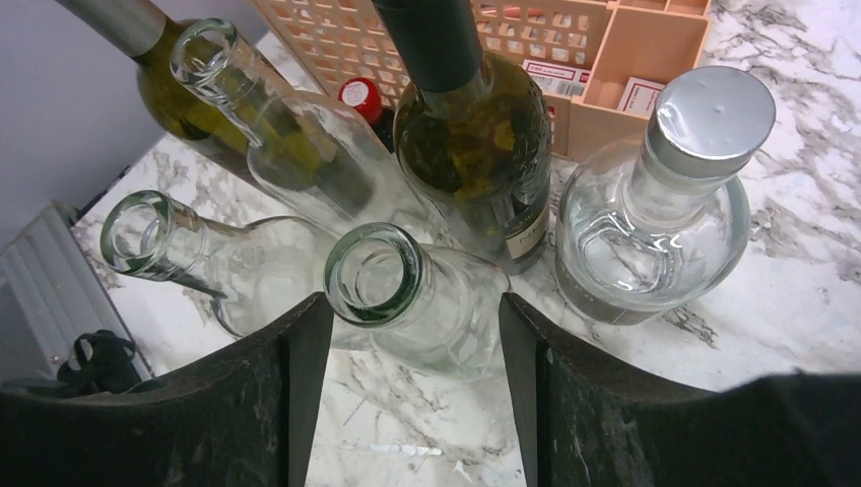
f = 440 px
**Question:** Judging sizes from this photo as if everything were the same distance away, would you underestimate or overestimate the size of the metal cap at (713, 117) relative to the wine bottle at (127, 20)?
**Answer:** overestimate

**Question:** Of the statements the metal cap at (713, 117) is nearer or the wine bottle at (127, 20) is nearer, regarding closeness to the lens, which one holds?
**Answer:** the metal cap is nearer

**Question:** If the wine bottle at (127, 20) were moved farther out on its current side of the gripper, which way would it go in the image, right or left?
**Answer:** left

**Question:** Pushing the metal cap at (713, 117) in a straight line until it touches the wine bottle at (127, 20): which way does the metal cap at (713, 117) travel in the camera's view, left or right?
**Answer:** left

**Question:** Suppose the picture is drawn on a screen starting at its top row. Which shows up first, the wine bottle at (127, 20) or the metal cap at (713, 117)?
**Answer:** the wine bottle

